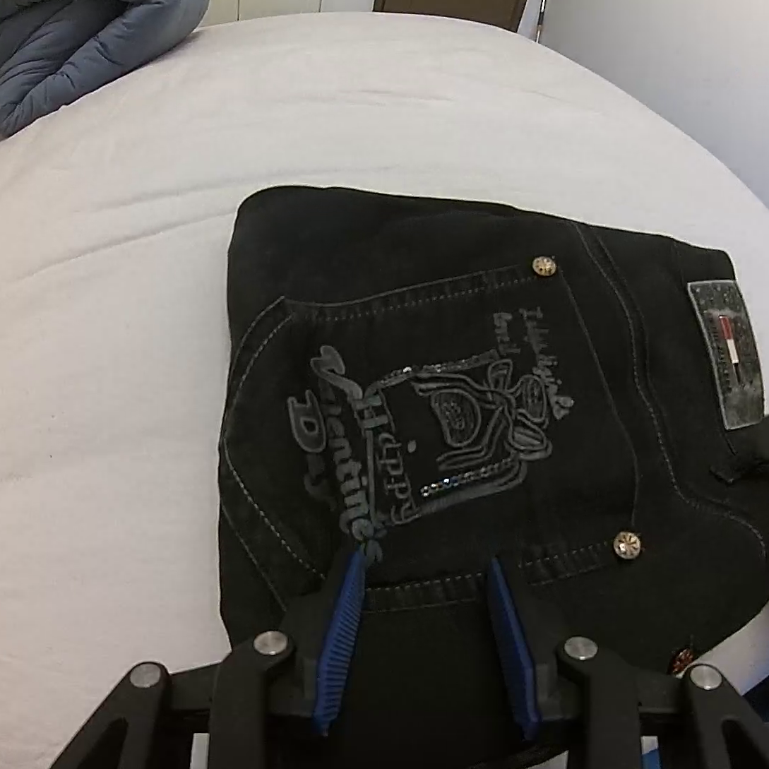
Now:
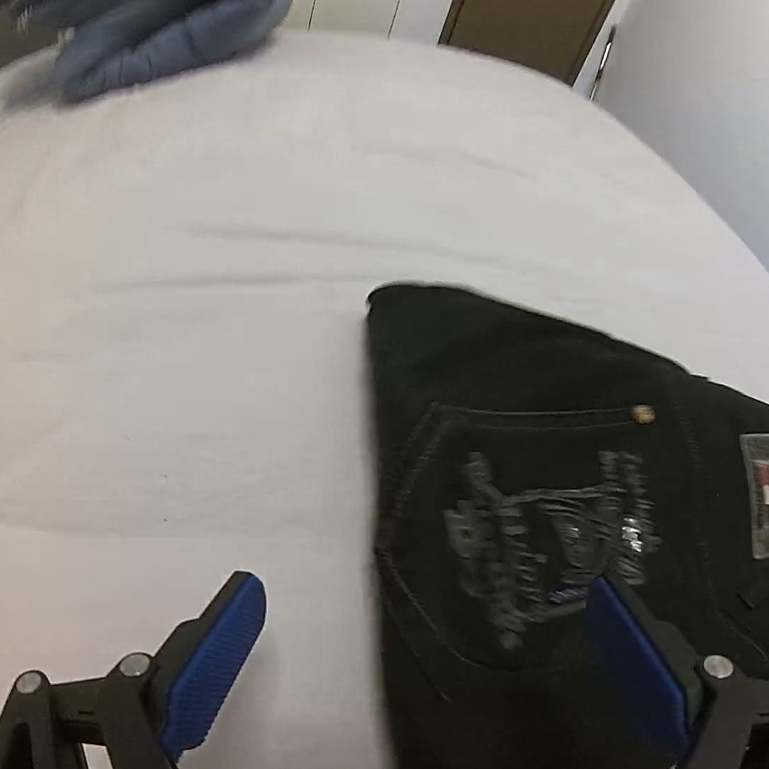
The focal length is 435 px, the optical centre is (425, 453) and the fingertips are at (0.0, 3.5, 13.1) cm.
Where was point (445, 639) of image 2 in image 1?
[288, 544]
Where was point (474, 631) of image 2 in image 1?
[323, 538]
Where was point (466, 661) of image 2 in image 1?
[313, 571]
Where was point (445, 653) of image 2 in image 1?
[289, 560]
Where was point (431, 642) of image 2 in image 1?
[271, 546]
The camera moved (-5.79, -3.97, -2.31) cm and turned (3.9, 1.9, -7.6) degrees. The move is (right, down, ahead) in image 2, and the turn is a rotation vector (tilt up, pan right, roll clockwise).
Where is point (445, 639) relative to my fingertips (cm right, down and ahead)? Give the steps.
Match in image 1: (288, 544)
Lens distortion: small
Without the rotation = (288, 544) rotated by (-3.9, -1.9, 7.6) degrees = (257, 556)
Parallax in x = 257 - 445 = -188 px
Pixels from centre = 257 - 425 = -168 px
Depth = (focal length * move right - pixels from centre * move ahead) / parallax = (435 * (-5.79) - (-168) * (-2.31)) / (-188) = (-2518.65 - 388.08) / (-188) = -2906.73 / (-188) = 15.5 cm
Right of the camera: about 0.8 cm
Down from the camera: about 7.1 cm
Offset = (right, down, depth) - fingertips = (0.8, 7.1, 15.5) - (0.0, 3.5, 13.1) = (0.8, 3.6, 2.4) cm
Is that point where the fingertips would close? no
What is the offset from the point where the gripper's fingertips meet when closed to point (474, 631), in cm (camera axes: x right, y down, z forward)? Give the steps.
Match in image 1: (323, 538)
Lens distortion: small
Without the rotation = (323, 538) rotated by (-3.9, -1.9, 7.6) degrees = (293, 554)
Parallax in x = 293 - 474 = -181 px
Pixels from centre = 293 - 425 = -132 px
Depth = (focal length * move right - pixels from centre * move ahead) / parallax = (435 * (-5.79) - (-132) * (-2.31)) / (-181) = (-2518.65 - 304.92) / (-181) = -2823.57 / (-181) = 15.6 cm
Right of the camera: about 1.9 cm
Down from the camera: about 6.8 cm
Offset = (right, down, depth) - fingertips = (1.9, 6.8, 15.6) - (0.0, 3.5, 13.1) = (1.9, 3.3, 2.5) cm
Is that point where the fingertips would close? no
